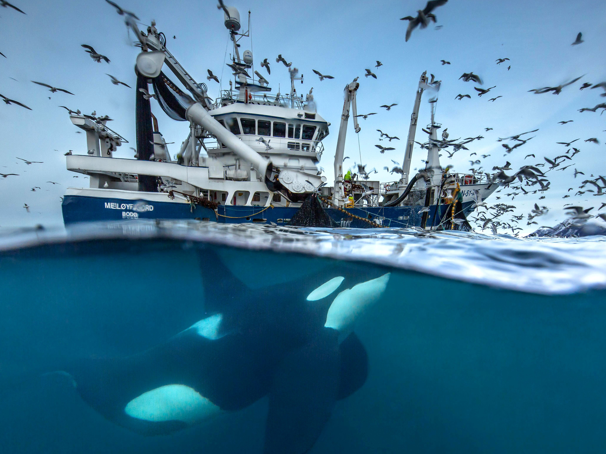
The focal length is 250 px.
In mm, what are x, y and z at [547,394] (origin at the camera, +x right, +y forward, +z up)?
(4207, 4667, -2901)

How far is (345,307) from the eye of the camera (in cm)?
425

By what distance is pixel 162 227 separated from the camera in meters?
4.37

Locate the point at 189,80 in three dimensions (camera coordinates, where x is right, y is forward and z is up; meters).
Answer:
(-8.20, 17.53, 10.49)

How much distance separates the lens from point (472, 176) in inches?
686

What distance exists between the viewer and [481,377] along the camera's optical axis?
18.0ft

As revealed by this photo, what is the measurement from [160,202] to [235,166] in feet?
14.1

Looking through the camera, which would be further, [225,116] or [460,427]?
[225,116]

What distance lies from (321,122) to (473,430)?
14.6 m

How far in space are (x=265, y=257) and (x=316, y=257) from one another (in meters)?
1.06

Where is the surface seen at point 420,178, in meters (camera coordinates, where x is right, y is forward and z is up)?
(6.02, 13.50, 2.53)

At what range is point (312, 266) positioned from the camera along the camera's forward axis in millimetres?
4857

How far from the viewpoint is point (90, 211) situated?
10357 mm

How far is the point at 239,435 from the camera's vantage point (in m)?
3.30

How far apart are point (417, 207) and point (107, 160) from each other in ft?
50.8

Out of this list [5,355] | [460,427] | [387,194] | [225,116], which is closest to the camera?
[5,355]

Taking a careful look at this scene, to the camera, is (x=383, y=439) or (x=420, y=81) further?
(x=420, y=81)

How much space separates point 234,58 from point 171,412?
19981mm

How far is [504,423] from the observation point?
5.12 metres

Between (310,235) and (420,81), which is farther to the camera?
(420,81)

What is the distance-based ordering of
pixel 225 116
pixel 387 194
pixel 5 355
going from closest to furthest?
1. pixel 5 355
2. pixel 225 116
3. pixel 387 194

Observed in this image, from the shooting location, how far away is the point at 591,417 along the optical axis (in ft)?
15.8

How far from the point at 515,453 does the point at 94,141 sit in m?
19.3
